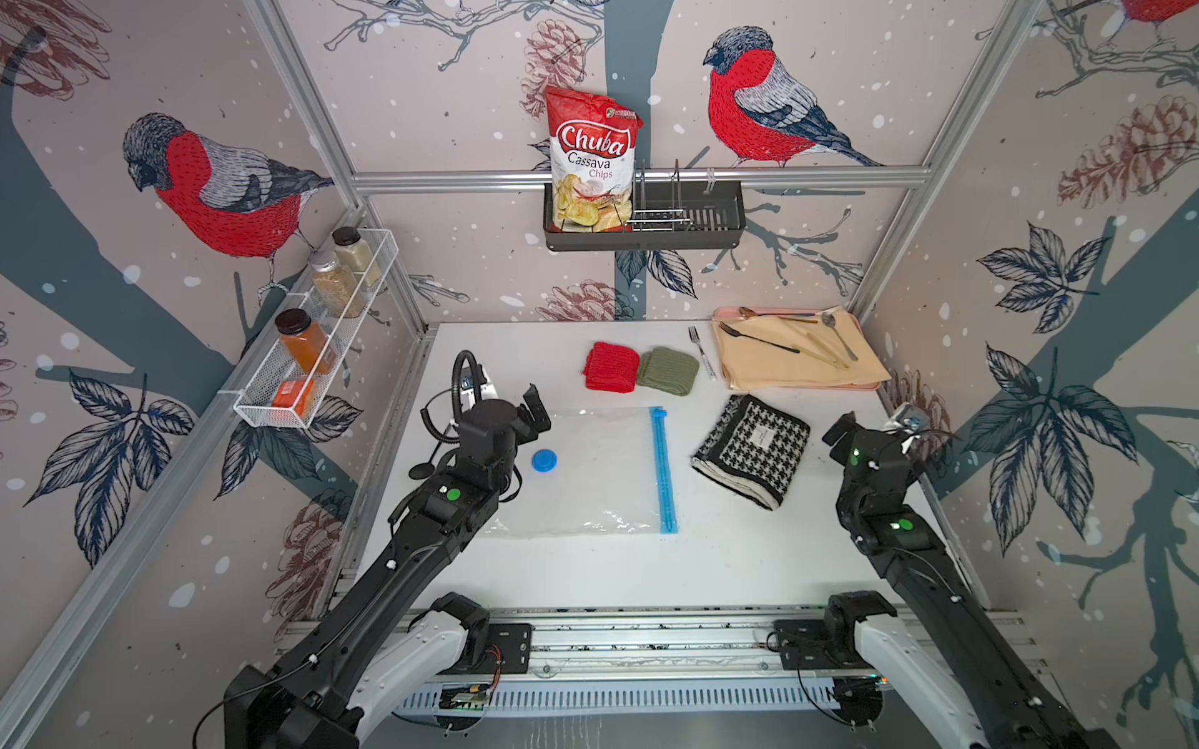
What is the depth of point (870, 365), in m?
1.127
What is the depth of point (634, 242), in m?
0.934
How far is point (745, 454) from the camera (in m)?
0.942
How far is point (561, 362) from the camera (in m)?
1.146
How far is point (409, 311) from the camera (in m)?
1.215
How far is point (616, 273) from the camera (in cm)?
119.2
